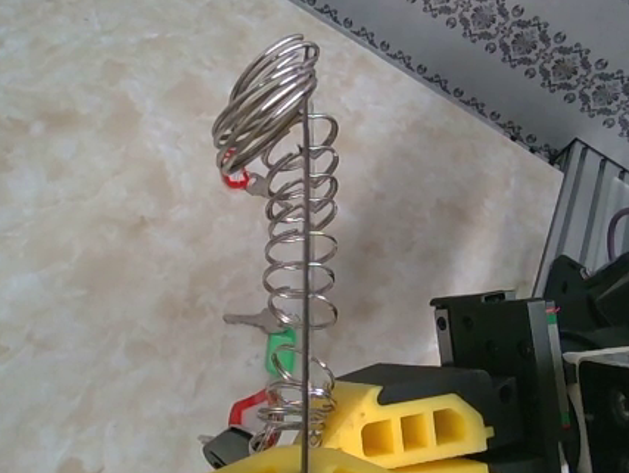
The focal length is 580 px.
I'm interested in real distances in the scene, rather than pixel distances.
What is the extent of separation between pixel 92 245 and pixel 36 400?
133 millimetres

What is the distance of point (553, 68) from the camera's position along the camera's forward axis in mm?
736

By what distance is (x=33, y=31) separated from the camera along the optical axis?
0.574 meters

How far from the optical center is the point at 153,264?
48.3 centimetres

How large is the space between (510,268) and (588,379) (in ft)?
1.503

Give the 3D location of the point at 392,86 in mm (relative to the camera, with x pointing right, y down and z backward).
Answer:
(95, -182, -715)

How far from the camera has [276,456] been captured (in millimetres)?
84

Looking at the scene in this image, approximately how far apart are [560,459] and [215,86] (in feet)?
1.709

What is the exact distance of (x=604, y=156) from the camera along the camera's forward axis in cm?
78.4

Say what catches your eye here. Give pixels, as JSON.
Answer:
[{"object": "green key", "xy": [277, 351]}]

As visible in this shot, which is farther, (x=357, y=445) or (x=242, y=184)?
(x=242, y=184)

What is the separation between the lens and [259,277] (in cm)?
51.1

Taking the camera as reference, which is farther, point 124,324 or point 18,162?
point 18,162

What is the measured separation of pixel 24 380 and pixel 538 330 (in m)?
0.357

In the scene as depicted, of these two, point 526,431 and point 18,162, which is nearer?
point 526,431

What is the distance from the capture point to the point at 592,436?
177mm

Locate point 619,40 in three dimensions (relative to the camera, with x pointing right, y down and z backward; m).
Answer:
(0.351, -0.225, -0.681)

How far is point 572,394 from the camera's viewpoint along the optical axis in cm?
18.9
